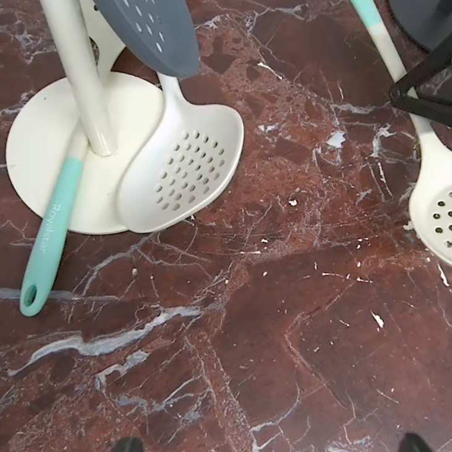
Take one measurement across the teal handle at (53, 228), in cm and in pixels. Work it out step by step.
Physical size ~ 11.0 cm
Edges: (26, 316), (76, 158)
Apparent size = sqrt((76 - 26)**2 + (316 - 158)**2) = 166 px
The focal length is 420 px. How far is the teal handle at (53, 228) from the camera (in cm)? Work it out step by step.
Distance = focal length * physical size / apparent size = 420 * 11.0 / 166 = 27.8 cm
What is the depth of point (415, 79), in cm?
31.1
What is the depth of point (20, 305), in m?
0.285
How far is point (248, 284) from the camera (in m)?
0.323
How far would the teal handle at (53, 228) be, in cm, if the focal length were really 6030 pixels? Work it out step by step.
Distance = focal length * physical size / apparent size = 6030 * 11.0 / 166 = 399.6 cm
